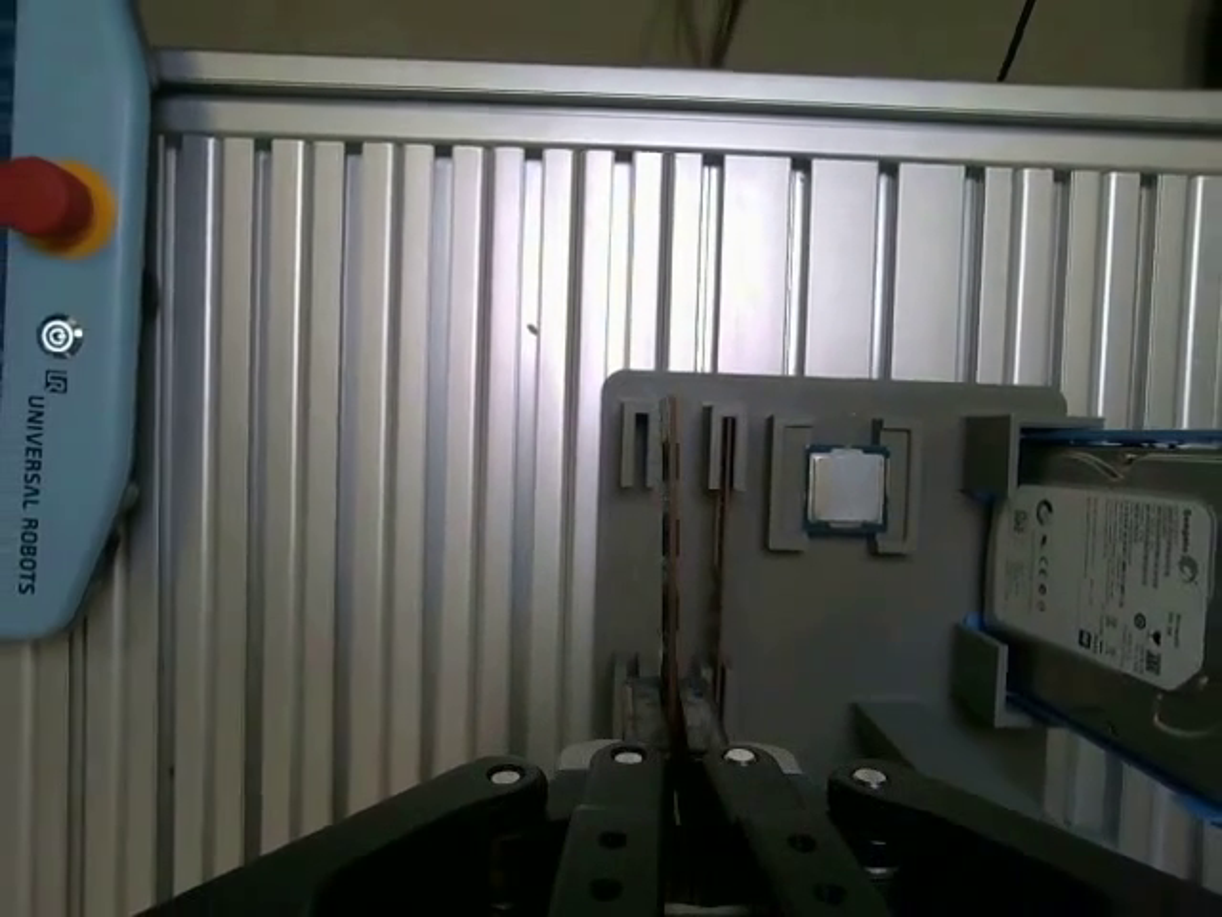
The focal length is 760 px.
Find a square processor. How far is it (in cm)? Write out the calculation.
Location: (846, 476)
Edges: (847, 447), (847, 533)
Apparent span = 533 - 447 = 86 px
Actual span: about 3.7 cm
Distance from the camera = focal length * actual span / apparent span = 760 * 3.7 / 86 = 32.7 cm
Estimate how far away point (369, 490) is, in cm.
33.6
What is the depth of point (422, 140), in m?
0.331
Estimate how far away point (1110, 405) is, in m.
0.340
